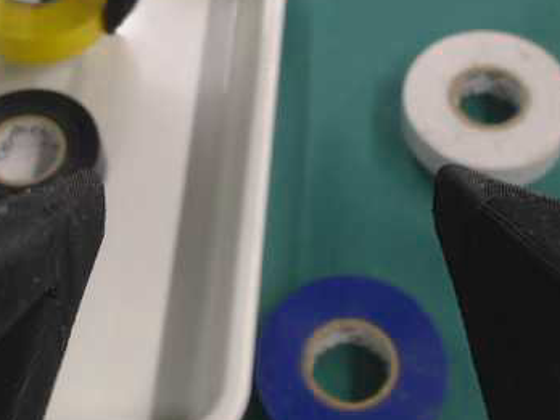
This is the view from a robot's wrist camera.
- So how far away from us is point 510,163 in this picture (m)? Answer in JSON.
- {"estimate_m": 0.448}
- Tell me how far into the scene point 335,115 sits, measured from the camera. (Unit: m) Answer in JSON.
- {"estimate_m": 0.484}
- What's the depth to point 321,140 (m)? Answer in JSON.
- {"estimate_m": 0.477}
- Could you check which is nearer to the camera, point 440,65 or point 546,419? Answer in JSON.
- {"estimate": "point 546,419"}
